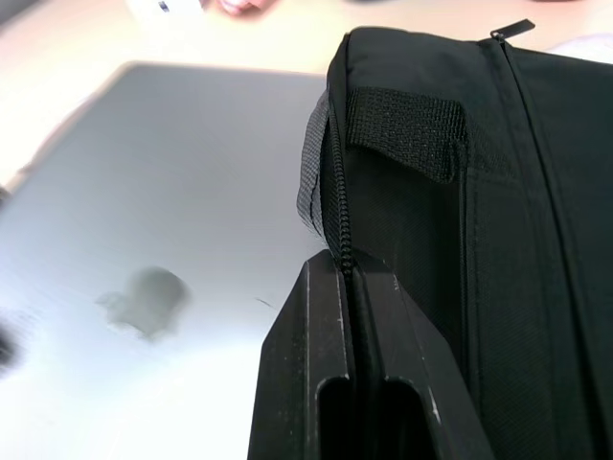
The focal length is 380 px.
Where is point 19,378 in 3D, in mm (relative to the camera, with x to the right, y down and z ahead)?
(-159, 84, 206)

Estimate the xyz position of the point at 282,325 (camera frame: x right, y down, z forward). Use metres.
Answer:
(-0.004, 0.018, 0.068)

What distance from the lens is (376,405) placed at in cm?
6.0

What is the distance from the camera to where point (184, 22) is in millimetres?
470

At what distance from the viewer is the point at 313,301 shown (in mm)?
71

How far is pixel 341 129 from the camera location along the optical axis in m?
0.113

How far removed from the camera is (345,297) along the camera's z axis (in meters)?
0.072

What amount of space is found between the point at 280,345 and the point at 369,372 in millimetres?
15

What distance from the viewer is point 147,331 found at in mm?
195

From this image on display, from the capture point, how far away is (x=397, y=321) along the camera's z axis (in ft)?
0.216

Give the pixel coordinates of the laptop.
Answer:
(192, 192)

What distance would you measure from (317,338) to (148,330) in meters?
0.160

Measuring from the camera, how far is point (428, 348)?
63 mm

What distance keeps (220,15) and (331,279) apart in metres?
0.487
